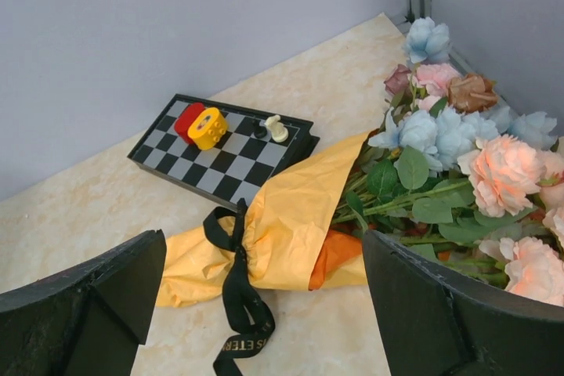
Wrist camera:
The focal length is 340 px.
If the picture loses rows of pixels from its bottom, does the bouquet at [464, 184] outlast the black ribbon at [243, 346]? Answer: Yes
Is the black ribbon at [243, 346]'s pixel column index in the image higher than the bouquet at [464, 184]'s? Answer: No
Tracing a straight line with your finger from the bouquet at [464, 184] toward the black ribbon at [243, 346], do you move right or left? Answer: Left
